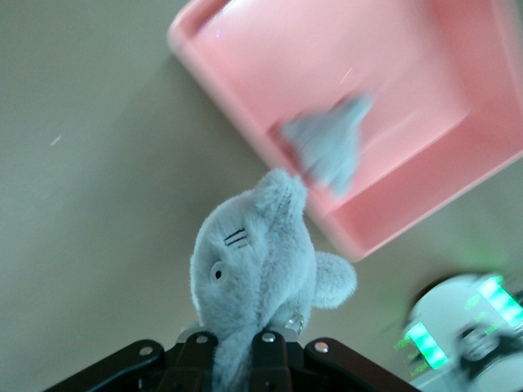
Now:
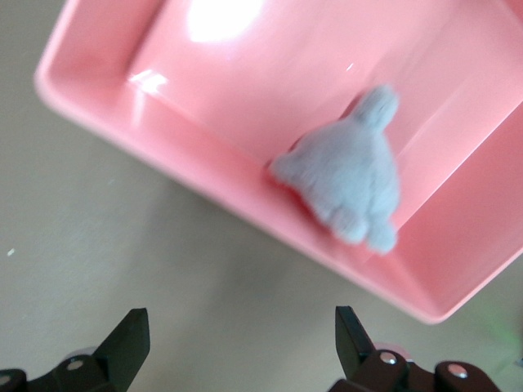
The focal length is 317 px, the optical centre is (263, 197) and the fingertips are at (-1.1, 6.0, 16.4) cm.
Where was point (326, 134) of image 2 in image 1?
[319, 115]
